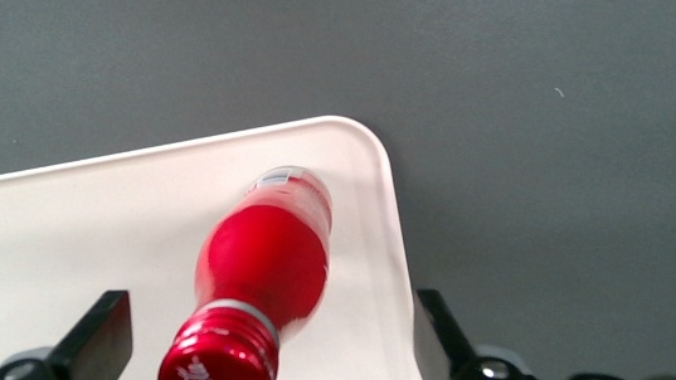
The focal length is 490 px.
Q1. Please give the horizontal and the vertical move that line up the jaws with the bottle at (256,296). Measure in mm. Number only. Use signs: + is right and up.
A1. -3, 6

